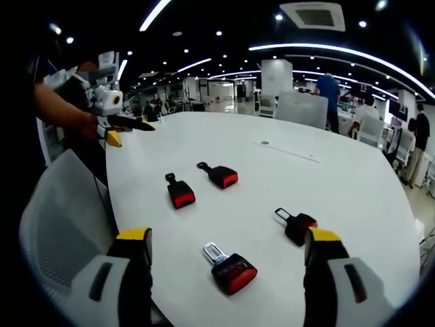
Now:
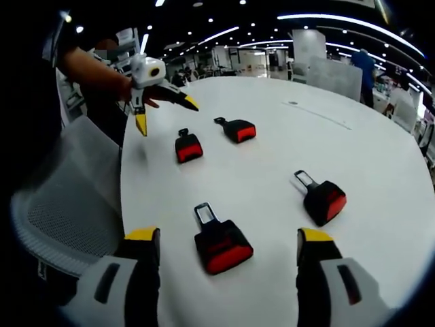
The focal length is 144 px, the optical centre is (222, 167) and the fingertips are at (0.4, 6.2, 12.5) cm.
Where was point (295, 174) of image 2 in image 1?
[275, 212]
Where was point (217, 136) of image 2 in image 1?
[202, 181]
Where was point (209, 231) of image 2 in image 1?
[223, 264]
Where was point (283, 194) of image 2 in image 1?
[267, 228]
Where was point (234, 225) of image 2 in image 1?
[240, 256]
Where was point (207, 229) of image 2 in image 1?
[219, 263]
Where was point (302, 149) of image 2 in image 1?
[277, 189]
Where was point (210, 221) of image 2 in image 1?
[219, 257]
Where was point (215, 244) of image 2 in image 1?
[230, 271]
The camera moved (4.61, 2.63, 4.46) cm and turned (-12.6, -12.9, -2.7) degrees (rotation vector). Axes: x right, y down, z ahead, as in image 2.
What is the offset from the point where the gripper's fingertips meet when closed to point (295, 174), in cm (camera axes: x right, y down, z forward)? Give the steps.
In image 1: (275, 212)
Lens distortion: too large to triangulate
Depth ≈ 18.7 cm
Right of the camera ≈ 10.4 cm
Down from the camera ≈ 1.1 cm
From the fingertips = (right, down, depth) - fingertips = (10.4, 1.1, 18.7) - (0.4, 6.2, 12.5) = (10.0, -5.1, 6.2) cm
Is that point where the fingertips would close? no
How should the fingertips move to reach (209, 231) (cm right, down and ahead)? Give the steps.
In image 1: (223, 264)
Lens distortion: significant, but it mostly cancels in the depth
Without the rotation = (223, 264) rotated by (12.6, 12.9, 2.7) degrees = (251, 225)
Parallax in x = 251 - 209 = 42 px
Pixels from centre = 251 - 222 = 29 px
Depth = (focal length × move right - pixels from centre × move ahead) / parallax = (144 × 4.61 - 29 × 4.46) / 42 = (663.84 - 129.34) / 42 = 534.5 / 42 = 12.7 cm
Right of the camera ≈ -1.3 cm
Down from the camera ≈ 6.2 cm
From the fingertips = (right, down, depth) - fingertips = (-1.3, 6.2, 12.7) - (0.4, 6.2, 12.5) = (-1.7, 0.0, 0.2) cm
Is that point where the fingertips would close? yes
